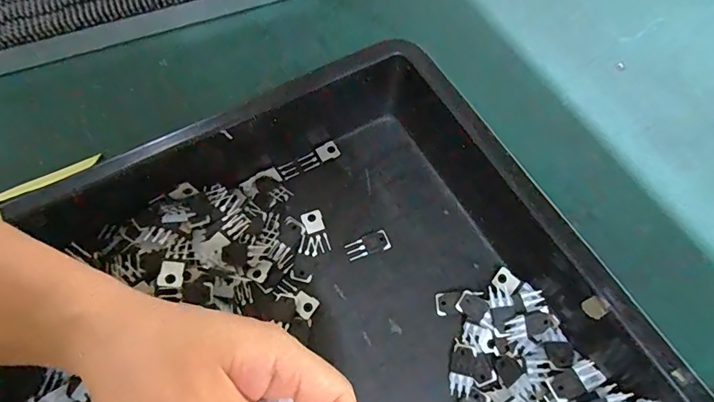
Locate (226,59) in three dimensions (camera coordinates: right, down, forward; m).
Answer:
(-0.145, -0.158, 0.491)

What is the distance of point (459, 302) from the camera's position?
0.314 meters

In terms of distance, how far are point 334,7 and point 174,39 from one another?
0.173 m

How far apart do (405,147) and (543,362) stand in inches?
7.56

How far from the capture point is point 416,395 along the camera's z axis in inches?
11.75

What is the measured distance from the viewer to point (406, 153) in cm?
37.3

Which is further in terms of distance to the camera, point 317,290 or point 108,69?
point 108,69

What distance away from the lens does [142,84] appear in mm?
476

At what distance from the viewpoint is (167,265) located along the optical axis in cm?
29.7

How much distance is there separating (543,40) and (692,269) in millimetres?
255

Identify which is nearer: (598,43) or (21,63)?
(21,63)

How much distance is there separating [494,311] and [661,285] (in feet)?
0.499

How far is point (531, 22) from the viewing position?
0.468 meters

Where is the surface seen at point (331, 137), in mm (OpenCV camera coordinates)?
(-22, -54, 374)

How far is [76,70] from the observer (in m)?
0.435

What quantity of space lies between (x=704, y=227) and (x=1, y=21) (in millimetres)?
635

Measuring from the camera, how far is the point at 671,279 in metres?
0.349

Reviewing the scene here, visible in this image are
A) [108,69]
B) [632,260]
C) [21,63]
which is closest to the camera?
[632,260]

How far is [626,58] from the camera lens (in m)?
0.451

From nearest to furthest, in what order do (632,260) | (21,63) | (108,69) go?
(632,260) < (21,63) < (108,69)

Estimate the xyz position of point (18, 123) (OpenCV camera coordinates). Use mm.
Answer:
(-349, -80, 454)

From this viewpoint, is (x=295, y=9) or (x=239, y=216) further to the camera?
(x=295, y=9)

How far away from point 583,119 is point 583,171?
0.054 metres
